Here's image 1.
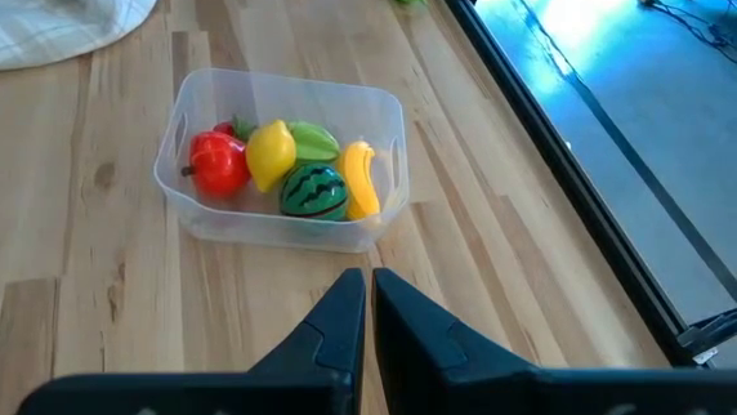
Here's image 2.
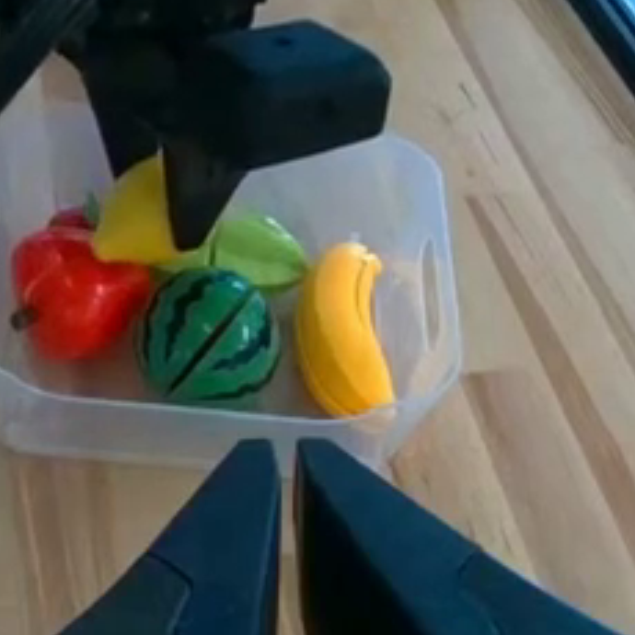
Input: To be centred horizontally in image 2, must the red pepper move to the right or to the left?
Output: Right
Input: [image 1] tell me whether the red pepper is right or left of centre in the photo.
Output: Left
